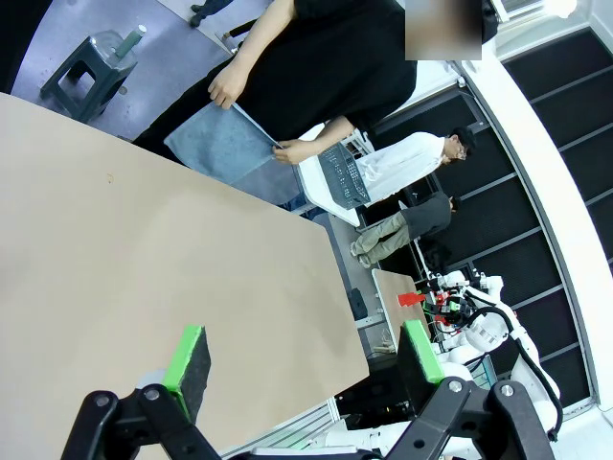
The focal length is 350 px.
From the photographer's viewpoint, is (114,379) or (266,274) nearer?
(114,379)

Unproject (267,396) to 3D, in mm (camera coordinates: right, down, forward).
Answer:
(-79, 339, 676)

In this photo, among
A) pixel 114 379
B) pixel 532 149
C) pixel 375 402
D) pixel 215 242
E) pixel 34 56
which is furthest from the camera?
pixel 532 149

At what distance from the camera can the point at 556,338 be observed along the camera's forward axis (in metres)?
2.99

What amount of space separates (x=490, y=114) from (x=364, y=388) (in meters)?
3.44

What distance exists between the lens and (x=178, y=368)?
0.11 m

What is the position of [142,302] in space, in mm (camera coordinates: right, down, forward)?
(-263, 108, 512)

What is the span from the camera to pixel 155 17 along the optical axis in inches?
91.26

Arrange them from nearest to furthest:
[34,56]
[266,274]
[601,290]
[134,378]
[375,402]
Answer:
[134,378]
[266,274]
[34,56]
[375,402]
[601,290]

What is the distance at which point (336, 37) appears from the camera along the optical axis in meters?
0.81

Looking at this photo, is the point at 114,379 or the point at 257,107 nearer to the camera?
the point at 114,379

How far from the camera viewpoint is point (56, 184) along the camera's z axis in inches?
17.15

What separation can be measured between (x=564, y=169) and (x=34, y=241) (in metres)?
4.35

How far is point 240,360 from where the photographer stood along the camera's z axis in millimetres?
655

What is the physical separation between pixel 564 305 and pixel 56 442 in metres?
4.18

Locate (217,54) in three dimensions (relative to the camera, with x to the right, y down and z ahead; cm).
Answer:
(-87.6, -181.2, 308.5)

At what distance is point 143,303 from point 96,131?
0.32m

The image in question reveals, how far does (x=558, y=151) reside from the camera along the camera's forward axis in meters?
3.16

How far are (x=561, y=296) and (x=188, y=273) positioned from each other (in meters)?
3.91

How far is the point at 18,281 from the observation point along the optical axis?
0.34m

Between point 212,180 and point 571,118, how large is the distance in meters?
4.29

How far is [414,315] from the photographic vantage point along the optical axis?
2.50 metres

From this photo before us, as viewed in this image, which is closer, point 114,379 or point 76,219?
point 114,379
